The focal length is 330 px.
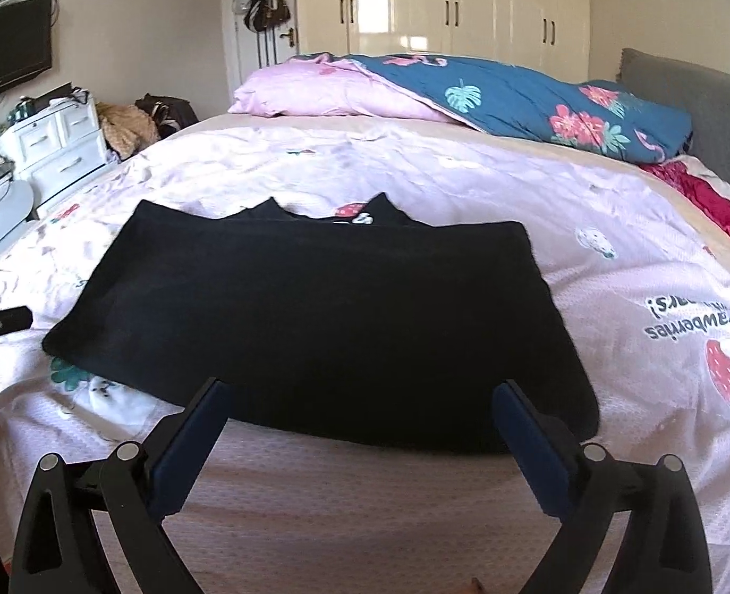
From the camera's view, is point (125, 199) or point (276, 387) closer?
point (276, 387)

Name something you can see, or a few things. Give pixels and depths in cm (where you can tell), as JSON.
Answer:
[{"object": "pink printed bedspread", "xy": [629, 240], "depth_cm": 33.2}, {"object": "pink pillow", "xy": [332, 91], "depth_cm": 98.4}, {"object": "blue floral duvet", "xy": [549, 101], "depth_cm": 73.0}, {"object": "grey headboard", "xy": [724, 118]}, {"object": "black garment", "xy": [322, 315], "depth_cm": 21.8}]

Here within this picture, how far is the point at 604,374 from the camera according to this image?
183 mm

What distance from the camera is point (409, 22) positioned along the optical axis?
71.09 inches

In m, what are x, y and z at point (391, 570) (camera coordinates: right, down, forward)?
(0.011, 0.112, 0.098)

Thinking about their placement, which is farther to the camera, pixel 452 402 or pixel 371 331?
pixel 371 331

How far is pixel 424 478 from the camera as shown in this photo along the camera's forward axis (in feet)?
0.449

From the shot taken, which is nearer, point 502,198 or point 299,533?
point 299,533

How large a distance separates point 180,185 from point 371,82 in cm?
81.7

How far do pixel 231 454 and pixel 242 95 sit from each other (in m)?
1.339

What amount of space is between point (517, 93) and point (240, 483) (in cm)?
106.8

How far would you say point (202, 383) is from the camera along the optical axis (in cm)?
17.7

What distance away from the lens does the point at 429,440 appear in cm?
14.7

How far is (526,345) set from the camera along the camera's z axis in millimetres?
184

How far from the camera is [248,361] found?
19.3 centimetres

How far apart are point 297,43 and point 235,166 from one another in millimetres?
2687

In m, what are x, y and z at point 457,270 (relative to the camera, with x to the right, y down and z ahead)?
(0.070, -0.020, 0.240)

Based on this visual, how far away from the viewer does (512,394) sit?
9.7cm
